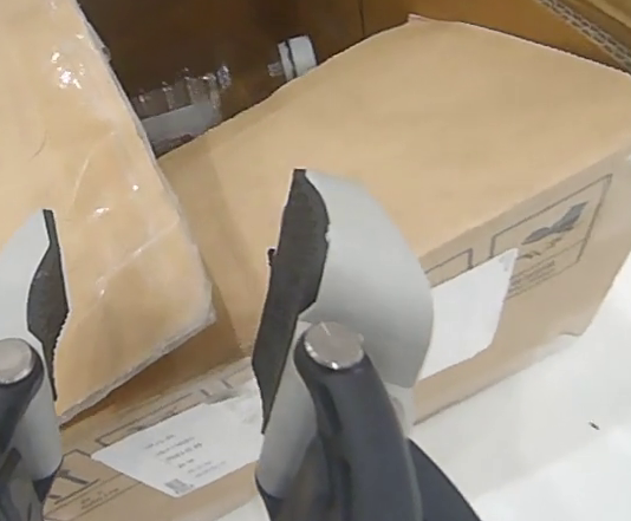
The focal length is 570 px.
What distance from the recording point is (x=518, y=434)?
0.27 metres

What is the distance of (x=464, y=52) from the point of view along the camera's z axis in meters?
0.20

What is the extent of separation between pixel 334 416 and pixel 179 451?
0.405 feet

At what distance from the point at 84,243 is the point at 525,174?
0.12 m

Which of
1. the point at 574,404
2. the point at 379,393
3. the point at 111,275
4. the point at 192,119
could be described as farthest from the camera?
the point at 192,119

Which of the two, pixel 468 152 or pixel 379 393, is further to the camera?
pixel 468 152

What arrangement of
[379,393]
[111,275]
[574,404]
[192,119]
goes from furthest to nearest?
[192,119]
[574,404]
[111,275]
[379,393]

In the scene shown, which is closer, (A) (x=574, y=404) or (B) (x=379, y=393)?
(B) (x=379, y=393)

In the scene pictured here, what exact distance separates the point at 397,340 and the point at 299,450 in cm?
2.4

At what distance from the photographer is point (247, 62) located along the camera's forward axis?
14.17 inches

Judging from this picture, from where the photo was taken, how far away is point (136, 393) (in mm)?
149

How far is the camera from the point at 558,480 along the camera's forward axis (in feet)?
0.87

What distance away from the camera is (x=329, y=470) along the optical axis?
7.7cm

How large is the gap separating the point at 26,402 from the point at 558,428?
250 millimetres

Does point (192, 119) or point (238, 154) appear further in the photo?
point (192, 119)

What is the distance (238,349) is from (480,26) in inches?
5.50

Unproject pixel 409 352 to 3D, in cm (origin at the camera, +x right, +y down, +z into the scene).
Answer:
(1.4, 1.5, 9.7)

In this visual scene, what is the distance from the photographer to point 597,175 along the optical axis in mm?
166

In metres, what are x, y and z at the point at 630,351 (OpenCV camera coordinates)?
(0.135, 0.041, 0.284)

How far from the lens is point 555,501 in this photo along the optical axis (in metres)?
0.26

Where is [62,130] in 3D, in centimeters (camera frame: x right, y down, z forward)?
(-8.2, -4.1, 16.9)

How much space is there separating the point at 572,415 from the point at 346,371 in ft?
0.73

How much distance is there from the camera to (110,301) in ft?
0.46
